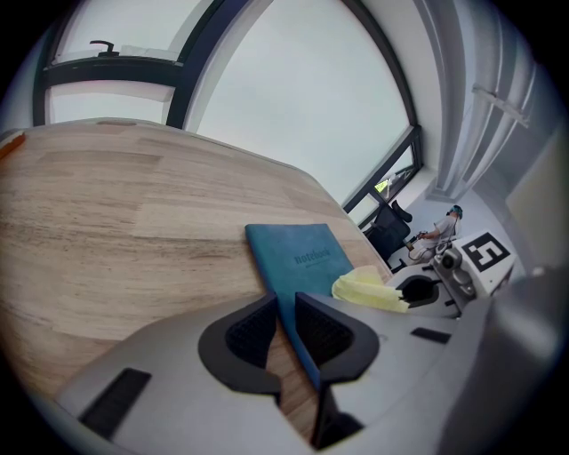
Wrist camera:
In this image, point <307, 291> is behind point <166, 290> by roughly 53 mm.
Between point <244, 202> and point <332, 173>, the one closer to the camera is point <244, 202>.
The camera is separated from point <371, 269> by 135 mm.
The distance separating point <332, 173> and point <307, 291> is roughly 1173 mm.
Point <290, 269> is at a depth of 132 mm.
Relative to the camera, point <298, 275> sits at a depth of 132 mm.
